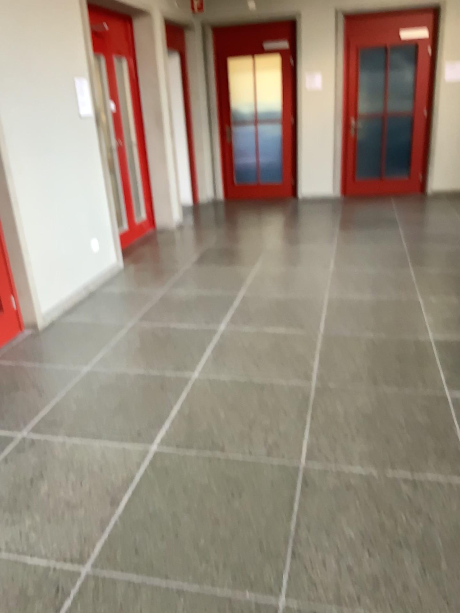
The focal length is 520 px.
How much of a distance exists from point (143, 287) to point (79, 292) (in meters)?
0.55

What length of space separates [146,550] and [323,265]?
11.1 feet

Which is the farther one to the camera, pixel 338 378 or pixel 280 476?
pixel 338 378

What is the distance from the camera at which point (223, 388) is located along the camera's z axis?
9.52ft

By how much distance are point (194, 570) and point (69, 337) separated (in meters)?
2.25

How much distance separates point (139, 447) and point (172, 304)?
1853 mm

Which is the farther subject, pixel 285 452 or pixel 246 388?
pixel 246 388

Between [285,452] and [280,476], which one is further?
[285,452]

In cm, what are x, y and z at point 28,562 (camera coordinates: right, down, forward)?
(-72, 92, 185)

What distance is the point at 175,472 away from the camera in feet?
7.41

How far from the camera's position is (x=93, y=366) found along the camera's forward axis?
323 cm

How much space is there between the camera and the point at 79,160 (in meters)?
4.30

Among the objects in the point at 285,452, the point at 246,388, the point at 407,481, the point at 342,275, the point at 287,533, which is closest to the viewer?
the point at 287,533

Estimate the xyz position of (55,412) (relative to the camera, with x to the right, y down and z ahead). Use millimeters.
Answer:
(-936, 571, 2750)

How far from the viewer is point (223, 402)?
2.76m

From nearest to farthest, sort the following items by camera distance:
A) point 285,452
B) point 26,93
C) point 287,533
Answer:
point 287,533, point 285,452, point 26,93

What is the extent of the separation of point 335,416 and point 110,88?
3902 mm

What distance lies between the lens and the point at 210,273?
4.78m

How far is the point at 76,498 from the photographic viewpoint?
2.14 meters

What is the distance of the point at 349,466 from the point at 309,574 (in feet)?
1.93

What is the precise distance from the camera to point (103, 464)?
2.33 meters

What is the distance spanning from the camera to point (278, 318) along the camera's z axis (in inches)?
148

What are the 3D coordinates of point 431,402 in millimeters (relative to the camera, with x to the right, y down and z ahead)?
(1034, 504, 2668)
